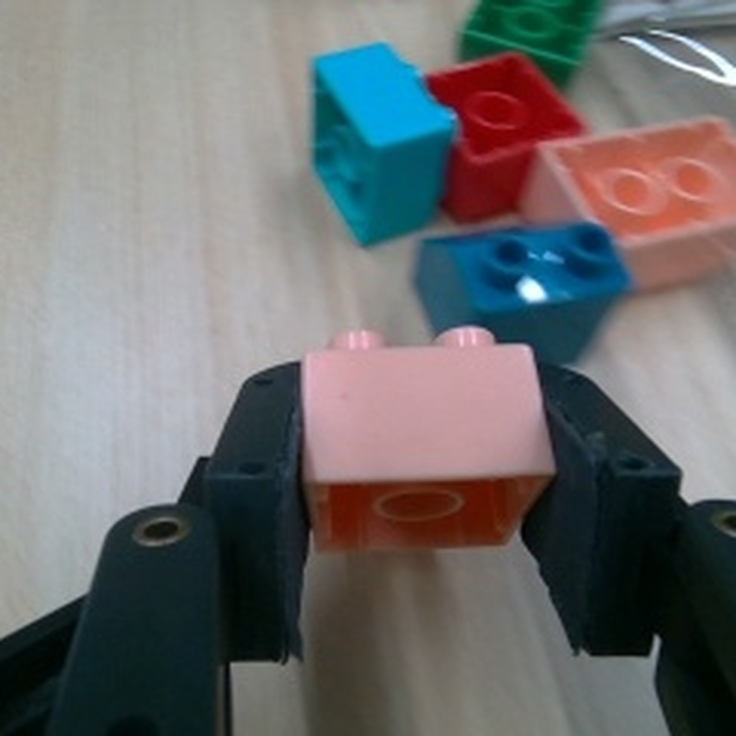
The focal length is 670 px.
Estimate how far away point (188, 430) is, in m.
0.135
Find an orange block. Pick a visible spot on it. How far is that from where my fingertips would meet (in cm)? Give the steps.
Where the fingertips would meet: at (410, 419), depth ≈ 11.2 cm
Orange block: at (427, 452), depth ≈ 8.5 cm
Forward = object depth - fingertip depth = 8.5 - 11.2 = -2.7 cm
Right of the fingertips ≈ 0.0 cm
Down from the fingertips ≈ 0.2 cm
Distance = √(forward² + right² + down²) = √((-2.7)² + 0.0² + 0.2²) = 2.7 cm
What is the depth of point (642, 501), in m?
0.071
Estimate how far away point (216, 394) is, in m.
0.139
